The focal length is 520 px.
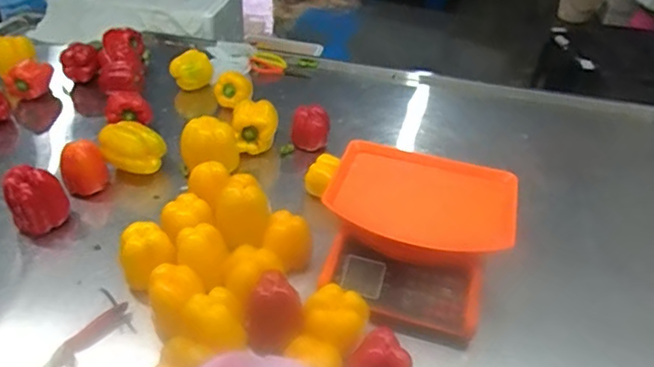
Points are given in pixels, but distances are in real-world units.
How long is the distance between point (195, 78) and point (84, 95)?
25.8cm

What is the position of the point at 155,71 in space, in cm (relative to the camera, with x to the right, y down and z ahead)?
(-40.5, -26.4, 122.2)

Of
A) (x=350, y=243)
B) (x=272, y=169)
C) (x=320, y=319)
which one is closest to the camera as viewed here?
(x=320, y=319)

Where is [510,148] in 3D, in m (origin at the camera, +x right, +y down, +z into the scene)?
(0.385, -0.073, 1.087)

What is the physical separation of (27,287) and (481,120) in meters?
0.922

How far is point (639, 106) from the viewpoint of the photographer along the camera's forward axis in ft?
3.958

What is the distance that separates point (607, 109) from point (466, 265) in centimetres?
72.5

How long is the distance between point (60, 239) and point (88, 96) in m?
0.468

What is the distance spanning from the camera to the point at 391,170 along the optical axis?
837mm

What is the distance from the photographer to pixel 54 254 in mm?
836

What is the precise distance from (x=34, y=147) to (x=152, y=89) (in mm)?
280

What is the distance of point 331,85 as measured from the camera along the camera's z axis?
4.157 feet

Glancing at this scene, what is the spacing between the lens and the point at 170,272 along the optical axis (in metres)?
0.700

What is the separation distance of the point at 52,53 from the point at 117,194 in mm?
706

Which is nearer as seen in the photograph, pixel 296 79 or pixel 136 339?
pixel 136 339

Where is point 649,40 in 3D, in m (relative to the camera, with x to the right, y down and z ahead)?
(1.385, -0.615, 2.227)

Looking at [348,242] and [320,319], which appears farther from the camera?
[348,242]

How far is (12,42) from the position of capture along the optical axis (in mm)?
1205

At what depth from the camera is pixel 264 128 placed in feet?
3.331

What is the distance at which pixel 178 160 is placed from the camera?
96.8 centimetres

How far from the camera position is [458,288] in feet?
2.404

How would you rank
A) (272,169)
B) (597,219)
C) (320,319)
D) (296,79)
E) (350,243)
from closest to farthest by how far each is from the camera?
(320,319) < (350,243) < (597,219) < (272,169) < (296,79)

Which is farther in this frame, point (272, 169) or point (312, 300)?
point (272, 169)
